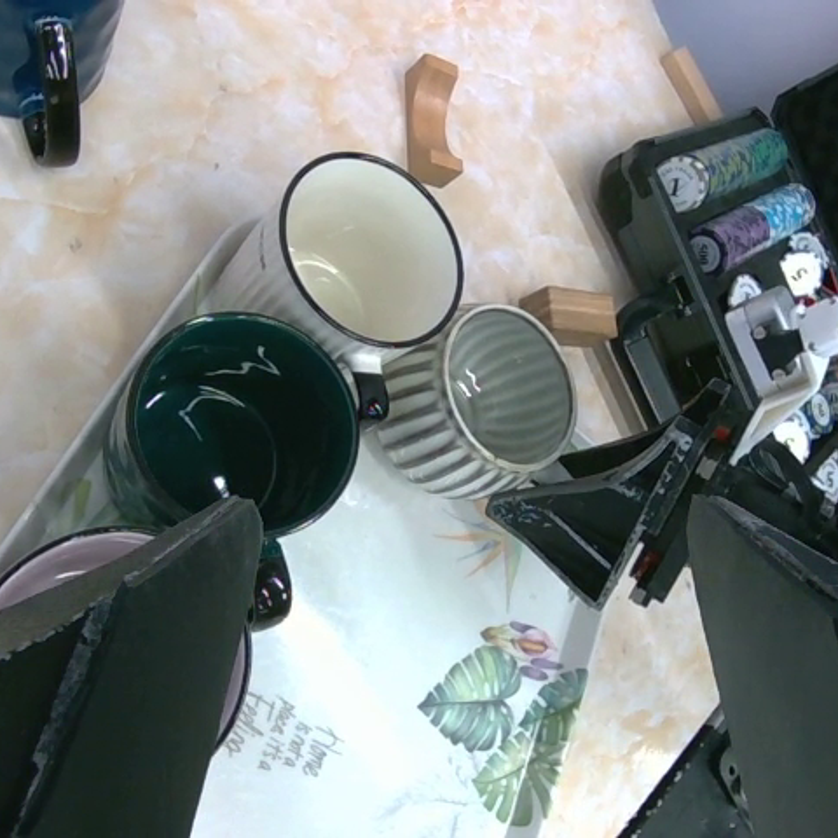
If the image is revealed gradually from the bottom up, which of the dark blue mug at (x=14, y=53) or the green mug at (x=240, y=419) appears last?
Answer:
the dark blue mug
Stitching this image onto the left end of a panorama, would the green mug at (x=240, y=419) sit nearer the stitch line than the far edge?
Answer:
no
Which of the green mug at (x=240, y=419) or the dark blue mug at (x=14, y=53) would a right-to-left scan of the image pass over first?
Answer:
the green mug
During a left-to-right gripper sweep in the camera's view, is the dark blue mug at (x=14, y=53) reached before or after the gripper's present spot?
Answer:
before
